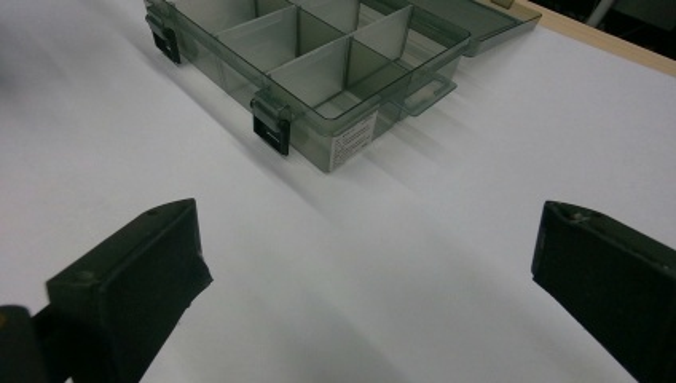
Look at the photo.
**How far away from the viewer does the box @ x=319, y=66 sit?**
Around 20.5 centimeters

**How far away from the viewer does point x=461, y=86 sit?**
Around 25.4 centimeters

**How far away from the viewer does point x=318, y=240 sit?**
Around 17.2 centimeters

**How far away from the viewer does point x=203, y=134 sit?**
Around 20.8 centimeters

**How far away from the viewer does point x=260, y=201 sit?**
Around 18.2 centimeters

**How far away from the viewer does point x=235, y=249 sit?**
Around 16.6 centimeters

